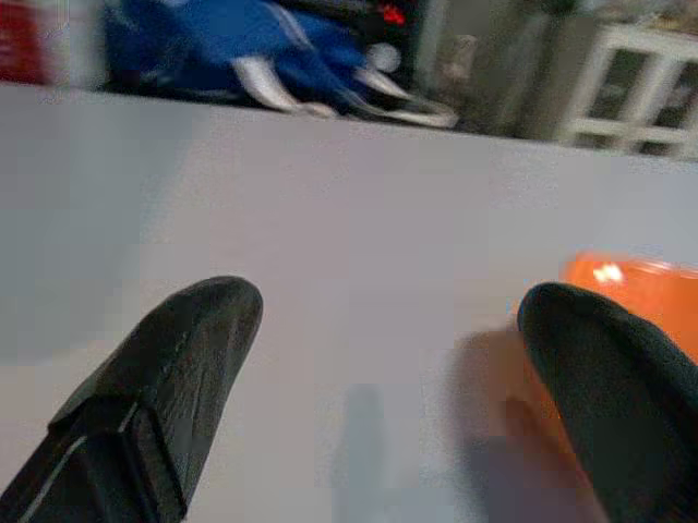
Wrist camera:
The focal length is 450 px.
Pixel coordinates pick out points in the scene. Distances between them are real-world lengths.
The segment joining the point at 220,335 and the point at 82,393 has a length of 0.027 m.
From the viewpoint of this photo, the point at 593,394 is 0.078 m away.
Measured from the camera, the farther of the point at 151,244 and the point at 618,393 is the point at 151,244.
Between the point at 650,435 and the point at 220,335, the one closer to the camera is the point at 650,435.
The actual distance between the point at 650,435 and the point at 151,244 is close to 0.298 m.
